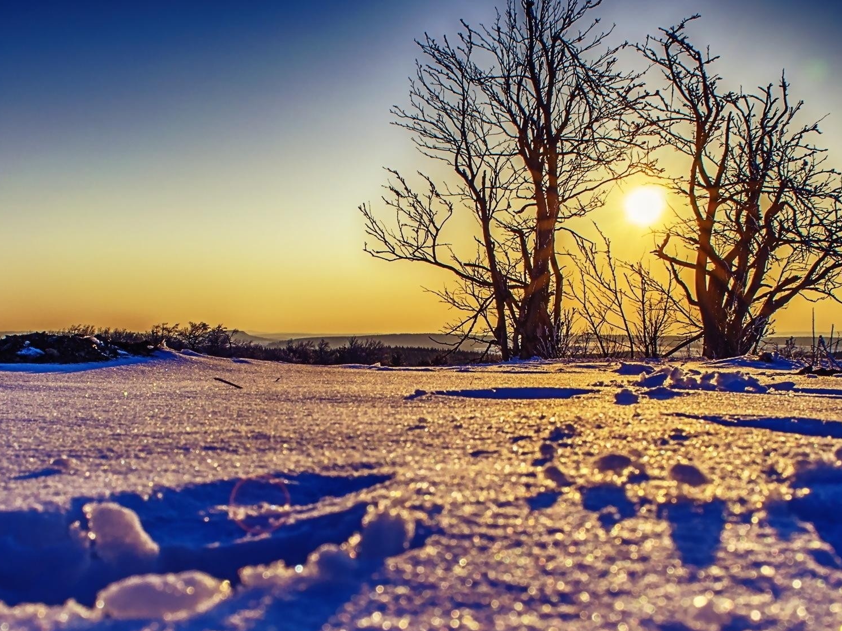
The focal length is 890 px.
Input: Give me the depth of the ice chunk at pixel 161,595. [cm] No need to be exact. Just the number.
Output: 53
